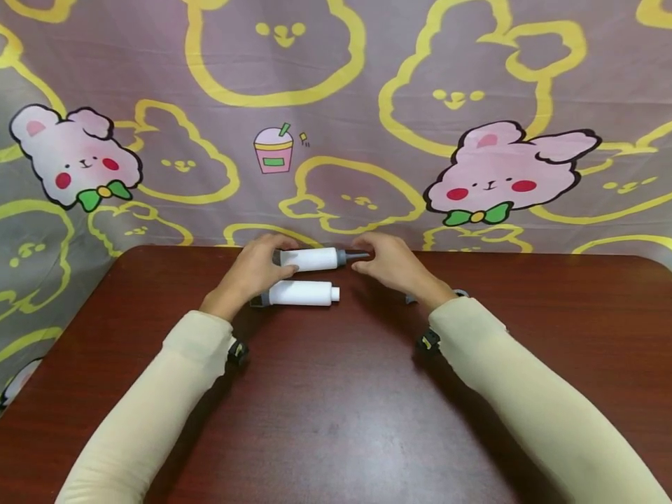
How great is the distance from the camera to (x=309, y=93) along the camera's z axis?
39.5 centimetres

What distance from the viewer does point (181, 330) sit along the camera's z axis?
0.371 metres

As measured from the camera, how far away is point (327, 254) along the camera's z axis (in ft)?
1.906

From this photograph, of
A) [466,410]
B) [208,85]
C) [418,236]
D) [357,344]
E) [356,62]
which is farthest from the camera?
[418,236]

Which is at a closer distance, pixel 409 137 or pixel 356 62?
pixel 356 62

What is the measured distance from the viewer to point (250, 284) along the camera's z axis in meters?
0.434

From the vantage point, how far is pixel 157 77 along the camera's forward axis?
1.259 ft

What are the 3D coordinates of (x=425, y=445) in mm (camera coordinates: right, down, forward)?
(107, 259, 401)

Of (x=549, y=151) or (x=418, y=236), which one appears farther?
(x=418, y=236)

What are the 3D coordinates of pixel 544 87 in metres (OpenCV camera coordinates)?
(0.220, -0.193, 0.358)

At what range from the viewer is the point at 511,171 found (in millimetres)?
463

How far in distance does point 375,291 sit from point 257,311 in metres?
0.206

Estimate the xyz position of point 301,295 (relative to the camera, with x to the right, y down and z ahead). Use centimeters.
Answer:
(-5.5, 7.7, 52.3)

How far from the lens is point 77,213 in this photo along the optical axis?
0.537 meters

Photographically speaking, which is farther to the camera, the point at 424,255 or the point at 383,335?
the point at 424,255

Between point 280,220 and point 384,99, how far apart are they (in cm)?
28.6

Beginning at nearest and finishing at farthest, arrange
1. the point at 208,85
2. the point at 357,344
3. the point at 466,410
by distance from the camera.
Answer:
the point at 208,85 < the point at 466,410 < the point at 357,344

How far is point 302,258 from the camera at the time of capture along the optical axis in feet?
1.872

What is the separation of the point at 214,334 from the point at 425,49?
16.06 inches

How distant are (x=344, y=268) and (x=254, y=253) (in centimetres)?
19.6

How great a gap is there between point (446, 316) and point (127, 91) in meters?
0.494

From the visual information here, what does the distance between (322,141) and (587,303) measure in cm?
49.1

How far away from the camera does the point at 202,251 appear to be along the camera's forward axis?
641mm
